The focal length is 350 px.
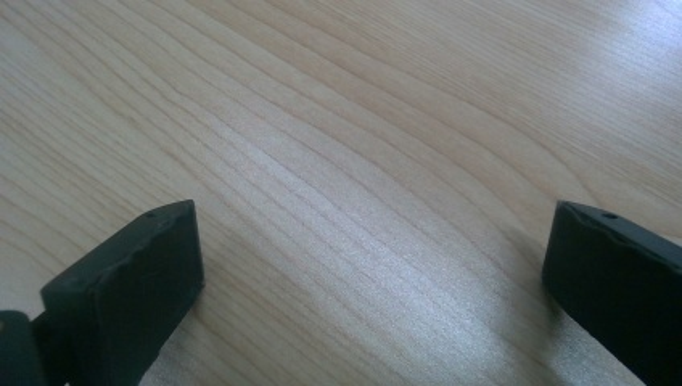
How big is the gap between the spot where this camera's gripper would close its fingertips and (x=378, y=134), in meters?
0.027

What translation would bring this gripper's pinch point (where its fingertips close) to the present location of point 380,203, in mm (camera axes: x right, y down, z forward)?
(3, -3, -6)

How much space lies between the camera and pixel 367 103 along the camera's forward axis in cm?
12.3

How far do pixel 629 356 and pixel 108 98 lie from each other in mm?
163

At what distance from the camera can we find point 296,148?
115 millimetres

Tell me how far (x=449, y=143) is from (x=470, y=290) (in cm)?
4.7

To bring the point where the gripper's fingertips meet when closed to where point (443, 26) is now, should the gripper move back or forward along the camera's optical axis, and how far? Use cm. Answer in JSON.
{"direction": "forward", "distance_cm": 2.8}

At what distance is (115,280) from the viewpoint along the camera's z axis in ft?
0.182

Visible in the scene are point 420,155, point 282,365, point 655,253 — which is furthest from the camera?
point 420,155

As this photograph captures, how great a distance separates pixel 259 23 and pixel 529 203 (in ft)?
0.397

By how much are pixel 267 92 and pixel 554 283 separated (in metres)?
0.106

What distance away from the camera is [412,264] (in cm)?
9.8

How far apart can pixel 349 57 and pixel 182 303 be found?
0.102 metres

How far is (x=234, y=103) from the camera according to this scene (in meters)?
0.123

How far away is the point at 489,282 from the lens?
96 mm

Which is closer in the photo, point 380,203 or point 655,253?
point 655,253

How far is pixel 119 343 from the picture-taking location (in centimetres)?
5.7

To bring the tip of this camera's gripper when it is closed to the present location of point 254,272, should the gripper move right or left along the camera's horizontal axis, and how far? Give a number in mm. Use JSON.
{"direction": "left", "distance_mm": 33}

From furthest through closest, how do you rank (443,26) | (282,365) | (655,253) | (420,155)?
(443,26) → (420,155) → (282,365) → (655,253)

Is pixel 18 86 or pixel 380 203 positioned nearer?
pixel 380 203

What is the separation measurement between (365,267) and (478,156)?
0.052 m

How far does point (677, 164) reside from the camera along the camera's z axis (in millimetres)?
111

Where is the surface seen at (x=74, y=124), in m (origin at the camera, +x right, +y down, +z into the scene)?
(-0.092, -0.024, 0.120)

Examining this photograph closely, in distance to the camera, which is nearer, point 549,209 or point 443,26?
point 549,209

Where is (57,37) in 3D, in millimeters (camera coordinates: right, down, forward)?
(-113, -62, 139)

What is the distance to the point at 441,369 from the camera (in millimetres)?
87

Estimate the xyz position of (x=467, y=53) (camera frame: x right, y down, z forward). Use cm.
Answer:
(4.9, -5.3, 13.4)
